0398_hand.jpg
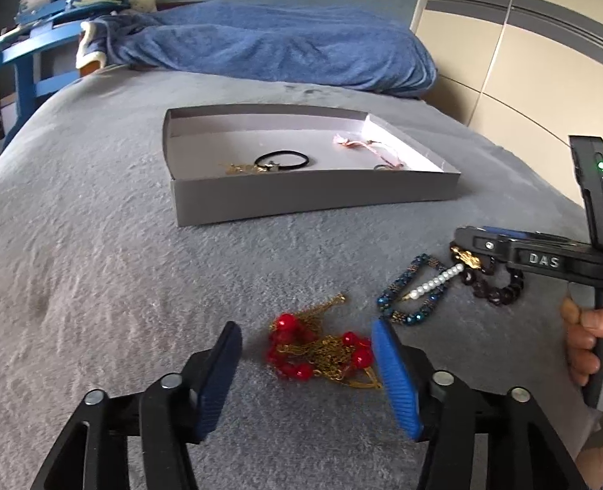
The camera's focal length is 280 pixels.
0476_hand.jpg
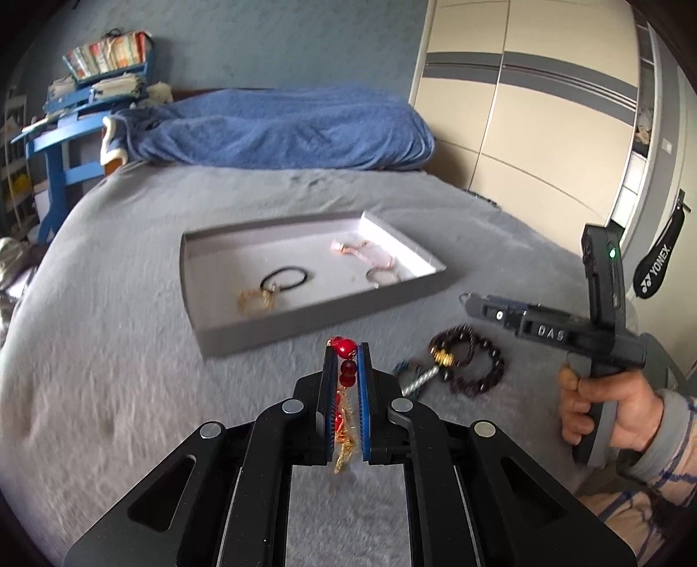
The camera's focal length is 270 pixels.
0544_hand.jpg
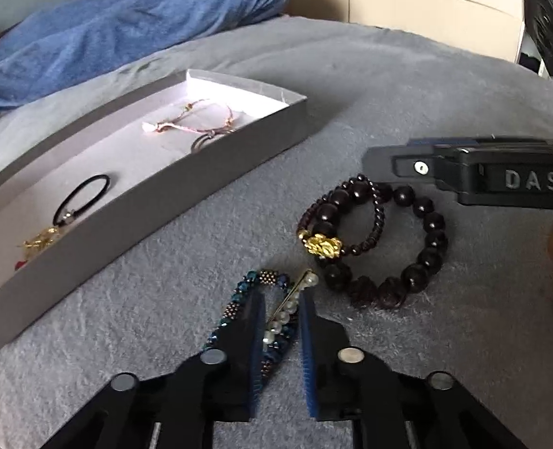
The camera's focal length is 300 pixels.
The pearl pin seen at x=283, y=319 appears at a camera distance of 124 millimeters.
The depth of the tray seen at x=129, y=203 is 147 millimeters.
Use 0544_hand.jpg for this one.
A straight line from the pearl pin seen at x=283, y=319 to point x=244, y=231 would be 61 millimeters long.
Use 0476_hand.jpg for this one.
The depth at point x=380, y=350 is 244 millimeters.
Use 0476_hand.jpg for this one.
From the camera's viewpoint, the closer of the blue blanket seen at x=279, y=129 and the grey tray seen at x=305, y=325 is the grey tray.
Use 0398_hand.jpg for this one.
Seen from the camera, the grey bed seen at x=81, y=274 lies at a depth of 130 millimeters.
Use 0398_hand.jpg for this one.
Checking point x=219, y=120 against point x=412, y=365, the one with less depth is point x=412, y=365.
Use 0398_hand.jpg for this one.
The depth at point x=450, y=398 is 59 millimeters.
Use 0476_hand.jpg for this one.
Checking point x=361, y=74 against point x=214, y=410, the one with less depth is point x=214, y=410.
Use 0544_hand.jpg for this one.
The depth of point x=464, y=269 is 136 millimeters.
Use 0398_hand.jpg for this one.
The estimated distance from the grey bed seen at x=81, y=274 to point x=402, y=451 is 196 millimeters.
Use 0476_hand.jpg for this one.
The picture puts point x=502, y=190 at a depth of 1300 millimeters.
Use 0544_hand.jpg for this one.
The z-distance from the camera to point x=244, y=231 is 168 millimeters.
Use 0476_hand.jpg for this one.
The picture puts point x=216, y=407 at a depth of 167 millimeters.
